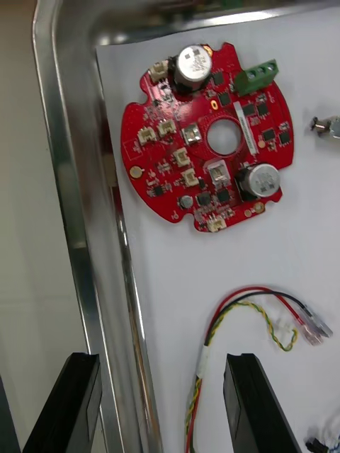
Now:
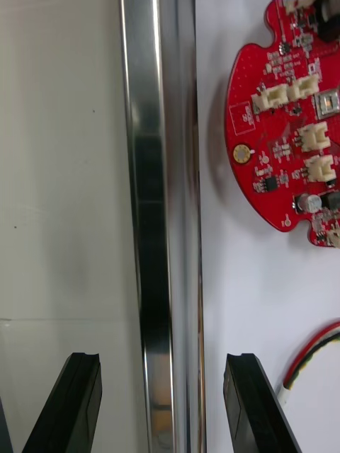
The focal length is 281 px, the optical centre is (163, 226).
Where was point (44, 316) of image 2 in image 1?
[23, 299]
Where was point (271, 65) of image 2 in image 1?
[147, 114]
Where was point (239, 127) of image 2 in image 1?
[132, 155]
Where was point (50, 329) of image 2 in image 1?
[28, 309]
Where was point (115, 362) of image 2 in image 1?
[77, 332]
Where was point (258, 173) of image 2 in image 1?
[149, 183]
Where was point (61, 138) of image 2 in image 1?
[25, 170]
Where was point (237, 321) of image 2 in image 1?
[162, 294]
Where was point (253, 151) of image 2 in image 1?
[144, 169]
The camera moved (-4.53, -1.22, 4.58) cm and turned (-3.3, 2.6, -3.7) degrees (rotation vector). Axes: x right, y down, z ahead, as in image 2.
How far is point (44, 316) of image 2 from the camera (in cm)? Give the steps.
Match in image 1: (23, 299)
Lens distortion: small
With the camera's turn undone = (23, 299) rotated by (3.3, -2.6, 3.7) degrees = (5, 274)
Disparity in y = 274 - 316 = -42 px
Pixels from centre = 274 - 226 = 48 px
Depth = (focal length · move down - pixels from centre · move ahead) / disparity = (281 · (-1.22) - 48 · 4.58) / (-42) = (-342.82 - 219.84) / (-42) = -562.66 / (-42) = 13.4 cm
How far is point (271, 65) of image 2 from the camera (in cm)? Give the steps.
Match in image 1: (147, 114)
Lens distortion: small
With the camera's turn undone = (147, 114) rotated by (3.3, -2.6, 3.7) degrees = (142, 93)
Disparity in x = 142 - 271 = -129 px
Pixels from centre = 142 - 163 = -21 px
Depth = (focal length · move right - pixels from centre · move ahead) / disparity = (281 · (-4.53) - (-21) · 4.58) / (-129) = (-1272.93 - (-96.18)) / (-129) = -1176.75 / (-129) = 9.1 cm
